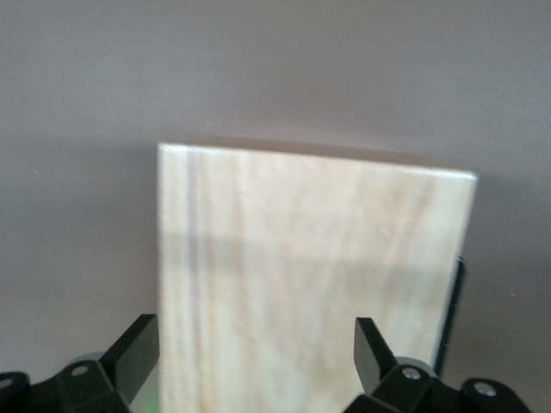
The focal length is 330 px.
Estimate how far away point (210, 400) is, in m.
0.340
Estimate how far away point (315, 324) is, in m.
0.306
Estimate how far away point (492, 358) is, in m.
0.515
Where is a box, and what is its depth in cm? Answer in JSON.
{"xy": [318, 249], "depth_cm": 28.9}
